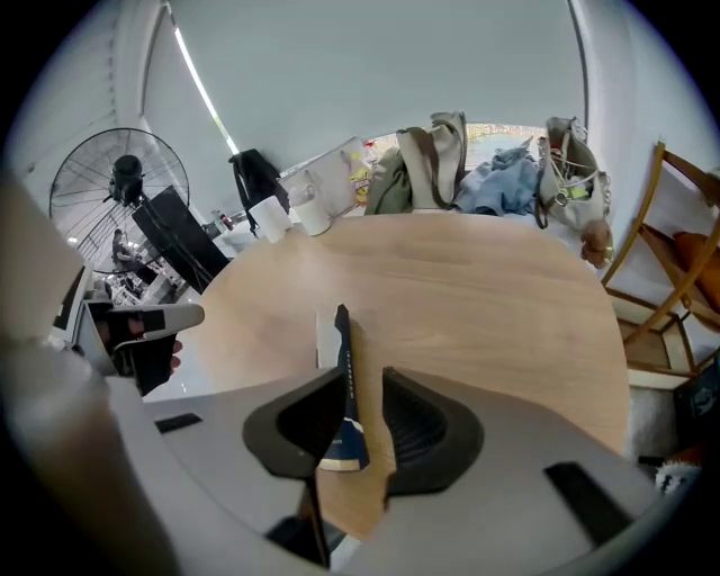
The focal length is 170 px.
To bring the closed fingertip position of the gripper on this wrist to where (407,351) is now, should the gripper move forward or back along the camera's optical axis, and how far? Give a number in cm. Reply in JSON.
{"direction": "forward", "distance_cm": 6.7}

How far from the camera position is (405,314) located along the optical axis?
0.205 meters

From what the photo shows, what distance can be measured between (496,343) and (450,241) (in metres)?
0.186

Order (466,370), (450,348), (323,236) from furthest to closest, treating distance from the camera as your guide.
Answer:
1. (323,236)
2. (450,348)
3. (466,370)

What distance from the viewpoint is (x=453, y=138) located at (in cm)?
35.8

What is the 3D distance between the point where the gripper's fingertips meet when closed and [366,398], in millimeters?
75

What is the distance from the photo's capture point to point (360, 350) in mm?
192

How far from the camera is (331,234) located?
1.375 feet

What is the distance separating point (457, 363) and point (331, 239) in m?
0.364

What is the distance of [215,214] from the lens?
130.7 cm

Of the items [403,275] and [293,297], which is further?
[293,297]

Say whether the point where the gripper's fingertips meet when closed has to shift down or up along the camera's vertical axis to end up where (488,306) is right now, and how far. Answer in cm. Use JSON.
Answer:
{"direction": "up", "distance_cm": 3.1}

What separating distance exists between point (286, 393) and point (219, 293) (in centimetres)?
53.4

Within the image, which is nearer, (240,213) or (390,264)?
(390,264)

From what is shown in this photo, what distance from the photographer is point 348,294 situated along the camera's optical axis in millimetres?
259

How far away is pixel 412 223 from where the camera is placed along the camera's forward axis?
0.342 meters

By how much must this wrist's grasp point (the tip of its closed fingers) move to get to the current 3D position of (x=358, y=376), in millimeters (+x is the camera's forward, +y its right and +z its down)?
(65, 2, 42)

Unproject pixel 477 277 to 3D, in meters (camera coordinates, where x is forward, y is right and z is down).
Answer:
(0.205, 0.154, -0.015)

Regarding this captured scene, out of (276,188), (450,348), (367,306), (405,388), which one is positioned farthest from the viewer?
(276,188)

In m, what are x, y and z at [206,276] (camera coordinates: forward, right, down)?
(0.693, -0.805, -0.062)

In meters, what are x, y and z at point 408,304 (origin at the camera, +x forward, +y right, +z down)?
(0.214, 0.059, 0.021)

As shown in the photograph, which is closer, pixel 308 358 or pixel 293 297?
pixel 308 358

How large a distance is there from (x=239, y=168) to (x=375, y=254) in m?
1.021

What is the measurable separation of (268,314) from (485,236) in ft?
1.343

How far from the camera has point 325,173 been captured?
21.56 inches

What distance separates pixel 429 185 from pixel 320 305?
437 millimetres

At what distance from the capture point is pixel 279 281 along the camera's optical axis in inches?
13.69
